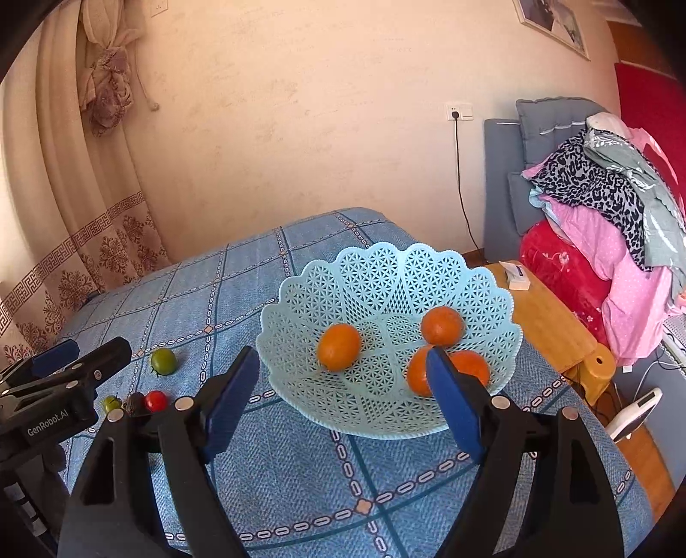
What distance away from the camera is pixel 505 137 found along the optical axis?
3.409 feet

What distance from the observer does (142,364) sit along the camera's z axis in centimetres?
27.6

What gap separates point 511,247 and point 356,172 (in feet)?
3.04

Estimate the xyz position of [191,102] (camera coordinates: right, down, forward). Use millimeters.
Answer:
(-615, -738, 767)

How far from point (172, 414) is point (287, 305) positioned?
0.19 m

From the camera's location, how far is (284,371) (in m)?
0.19

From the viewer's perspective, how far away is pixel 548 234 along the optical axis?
96.3 centimetres

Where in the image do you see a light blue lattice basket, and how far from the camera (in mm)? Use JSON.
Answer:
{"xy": [368, 275], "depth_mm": 294}

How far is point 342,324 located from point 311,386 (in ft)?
0.20

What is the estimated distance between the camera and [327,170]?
107.7cm

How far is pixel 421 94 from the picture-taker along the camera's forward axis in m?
0.96

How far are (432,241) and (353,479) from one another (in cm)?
138.8

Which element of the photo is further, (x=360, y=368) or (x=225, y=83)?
(x=225, y=83)

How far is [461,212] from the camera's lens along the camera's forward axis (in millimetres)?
1331

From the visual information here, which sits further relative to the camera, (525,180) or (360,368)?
(525,180)

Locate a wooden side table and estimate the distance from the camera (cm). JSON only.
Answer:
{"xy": [543, 316], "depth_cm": 72.4}

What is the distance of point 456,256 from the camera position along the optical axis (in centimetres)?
25.2

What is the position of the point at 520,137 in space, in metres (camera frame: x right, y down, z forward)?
(0.967, -0.772, 1.014)

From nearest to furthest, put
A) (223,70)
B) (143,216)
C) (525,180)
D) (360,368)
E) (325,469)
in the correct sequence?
(325,469) → (360,368) → (223,70) → (143,216) → (525,180)
